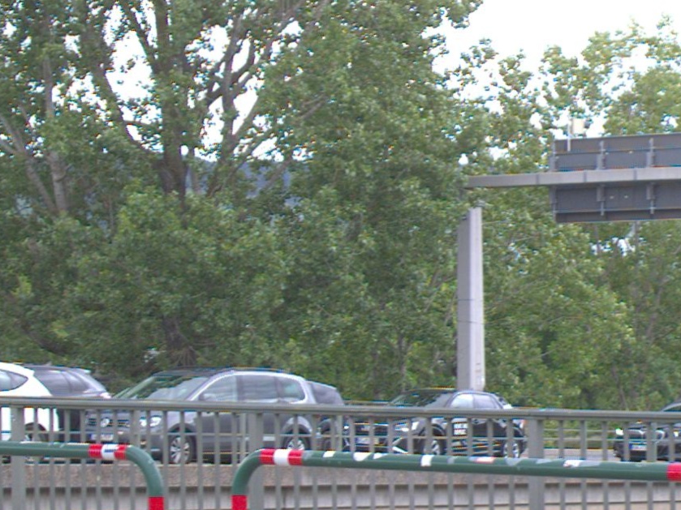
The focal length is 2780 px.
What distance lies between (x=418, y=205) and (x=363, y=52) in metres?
4.29

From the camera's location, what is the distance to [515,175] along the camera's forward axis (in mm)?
76928

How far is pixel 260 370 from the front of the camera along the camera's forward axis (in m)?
63.8

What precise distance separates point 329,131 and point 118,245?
6.36 metres

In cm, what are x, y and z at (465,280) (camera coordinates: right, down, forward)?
(345, 69, 7687)

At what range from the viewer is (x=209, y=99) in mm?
63294

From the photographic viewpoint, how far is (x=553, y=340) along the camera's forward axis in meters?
76.3

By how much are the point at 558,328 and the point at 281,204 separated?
1126 cm

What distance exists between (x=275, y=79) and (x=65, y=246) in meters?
7.05

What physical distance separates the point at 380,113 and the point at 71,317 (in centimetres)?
890

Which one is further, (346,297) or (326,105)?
(326,105)

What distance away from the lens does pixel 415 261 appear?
2560 inches

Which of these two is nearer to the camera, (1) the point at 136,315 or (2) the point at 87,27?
(2) the point at 87,27

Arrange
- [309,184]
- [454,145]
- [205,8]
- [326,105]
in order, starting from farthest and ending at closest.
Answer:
1. [309,184]
2. [326,105]
3. [454,145]
4. [205,8]

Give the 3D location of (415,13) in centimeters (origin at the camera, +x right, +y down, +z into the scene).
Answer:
(166, -532, 6172)

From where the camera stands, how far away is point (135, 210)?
6709 cm

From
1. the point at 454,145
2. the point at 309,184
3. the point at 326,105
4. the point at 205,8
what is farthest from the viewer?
the point at 309,184

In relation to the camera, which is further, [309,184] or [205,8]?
[309,184]

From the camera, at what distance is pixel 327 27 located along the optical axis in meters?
70.4

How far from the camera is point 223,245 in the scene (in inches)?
2393

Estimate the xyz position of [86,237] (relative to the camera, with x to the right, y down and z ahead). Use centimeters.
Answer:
(-560, -37, 6163)

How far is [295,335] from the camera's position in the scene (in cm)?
6267

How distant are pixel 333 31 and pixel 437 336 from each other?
33.6 feet
